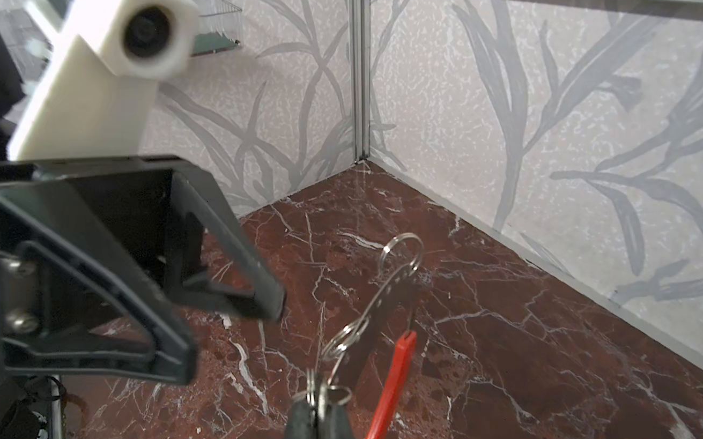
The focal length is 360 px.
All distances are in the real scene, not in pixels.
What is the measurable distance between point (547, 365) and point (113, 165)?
0.541m

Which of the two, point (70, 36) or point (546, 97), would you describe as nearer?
point (70, 36)

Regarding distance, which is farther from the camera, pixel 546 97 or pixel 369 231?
pixel 369 231

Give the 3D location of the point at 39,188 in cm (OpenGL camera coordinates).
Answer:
(-10.5, 1.0, -11.1)

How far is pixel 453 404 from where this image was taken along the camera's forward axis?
464mm

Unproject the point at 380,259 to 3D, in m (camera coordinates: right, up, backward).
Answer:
(0.047, -0.066, -0.645)

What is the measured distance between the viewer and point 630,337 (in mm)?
535

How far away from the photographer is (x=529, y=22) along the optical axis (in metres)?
0.544

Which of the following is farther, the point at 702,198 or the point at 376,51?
the point at 376,51

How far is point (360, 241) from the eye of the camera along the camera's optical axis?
2.253 ft

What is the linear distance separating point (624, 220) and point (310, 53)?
613 millimetres

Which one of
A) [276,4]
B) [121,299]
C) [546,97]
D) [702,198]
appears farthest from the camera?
[276,4]

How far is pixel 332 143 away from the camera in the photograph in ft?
3.002

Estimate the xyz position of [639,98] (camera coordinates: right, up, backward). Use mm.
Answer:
(350, 139, -484)

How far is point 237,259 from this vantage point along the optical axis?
152 mm

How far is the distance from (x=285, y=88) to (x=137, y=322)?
727mm

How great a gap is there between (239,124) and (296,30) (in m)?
0.212

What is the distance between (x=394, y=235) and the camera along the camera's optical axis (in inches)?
27.46

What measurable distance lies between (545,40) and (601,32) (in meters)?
0.068

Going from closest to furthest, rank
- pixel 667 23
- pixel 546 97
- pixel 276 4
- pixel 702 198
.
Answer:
pixel 667 23
pixel 702 198
pixel 546 97
pixel 276 4

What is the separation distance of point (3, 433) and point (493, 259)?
2.307 feet

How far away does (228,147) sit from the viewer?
2.452 feet

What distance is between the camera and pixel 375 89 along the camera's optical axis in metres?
0.851
